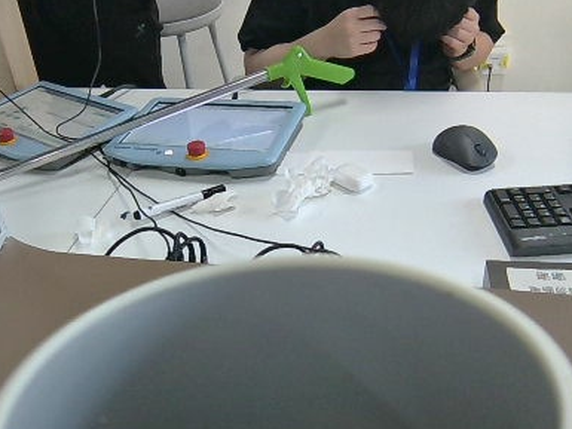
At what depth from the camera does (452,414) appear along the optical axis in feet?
0.38

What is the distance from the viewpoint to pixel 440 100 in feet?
4.13

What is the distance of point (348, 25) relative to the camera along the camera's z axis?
1246 millimetres

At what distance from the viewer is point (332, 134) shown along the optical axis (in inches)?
46.24

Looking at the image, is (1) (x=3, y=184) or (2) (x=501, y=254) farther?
(1) (x=3, y=184)

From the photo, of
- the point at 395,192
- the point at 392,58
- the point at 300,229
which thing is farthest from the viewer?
the point at 392,58

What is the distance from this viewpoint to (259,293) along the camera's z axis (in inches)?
4.60

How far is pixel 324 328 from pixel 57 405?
0.153ft

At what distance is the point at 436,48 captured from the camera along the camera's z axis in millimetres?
1328

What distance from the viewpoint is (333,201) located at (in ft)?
3.27

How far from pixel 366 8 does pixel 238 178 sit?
429mm

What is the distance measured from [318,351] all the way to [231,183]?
0.94 meters

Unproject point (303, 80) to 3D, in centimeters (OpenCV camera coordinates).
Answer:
(3.3, -25.4, 133.3)

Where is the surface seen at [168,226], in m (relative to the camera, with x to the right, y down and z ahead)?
(-0.166, 0.017, 0.965)

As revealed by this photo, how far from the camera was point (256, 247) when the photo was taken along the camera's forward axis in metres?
0.91

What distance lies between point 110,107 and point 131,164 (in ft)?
0.67

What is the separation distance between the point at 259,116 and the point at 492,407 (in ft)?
3.58

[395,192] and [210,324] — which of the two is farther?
[395,192]

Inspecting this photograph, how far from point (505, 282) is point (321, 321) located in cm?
63.5

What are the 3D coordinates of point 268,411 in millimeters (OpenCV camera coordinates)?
(-3, 37, 126)

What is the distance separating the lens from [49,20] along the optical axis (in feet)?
5.31

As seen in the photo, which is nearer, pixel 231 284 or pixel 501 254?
pixel 231 284

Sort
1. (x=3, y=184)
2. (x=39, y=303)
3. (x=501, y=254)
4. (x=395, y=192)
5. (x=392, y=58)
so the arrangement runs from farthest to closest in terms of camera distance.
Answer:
1. (x=392, y=58)
2. (x=3, y=184)
3. (x=395, y=192)
4. (x=501, y=254)
5. (x=39, y=303)
